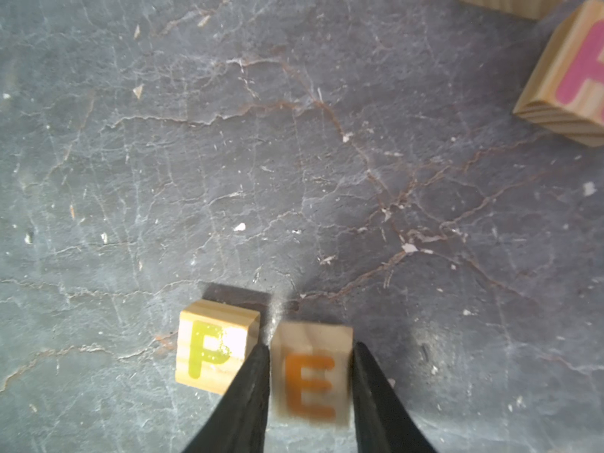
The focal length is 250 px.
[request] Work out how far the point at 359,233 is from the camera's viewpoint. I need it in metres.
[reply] Its depth is about 0.104 m.
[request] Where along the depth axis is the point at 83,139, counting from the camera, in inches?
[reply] Depth: 5.0 in.
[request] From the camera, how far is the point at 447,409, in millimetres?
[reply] 103 mm or so.
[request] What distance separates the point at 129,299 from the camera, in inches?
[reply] I'd say 5.1 in.
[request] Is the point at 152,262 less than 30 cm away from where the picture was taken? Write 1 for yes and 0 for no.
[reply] 1
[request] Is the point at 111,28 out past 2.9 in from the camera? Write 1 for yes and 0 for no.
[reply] 1
